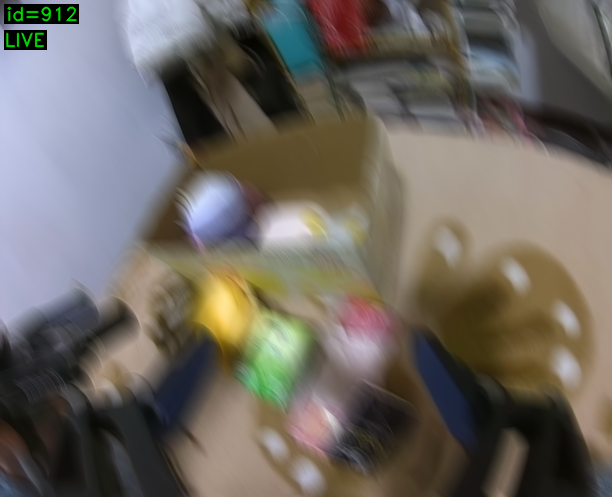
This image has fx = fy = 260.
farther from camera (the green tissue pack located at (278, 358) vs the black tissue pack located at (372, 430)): the green tissue pack
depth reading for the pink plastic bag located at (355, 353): 8 inches
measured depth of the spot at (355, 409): 6 inches
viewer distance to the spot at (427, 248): 10 inches
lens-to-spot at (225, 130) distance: 44 inches
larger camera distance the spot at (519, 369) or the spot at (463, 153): the spot at (463, 153)
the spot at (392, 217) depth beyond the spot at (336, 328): 2 inches
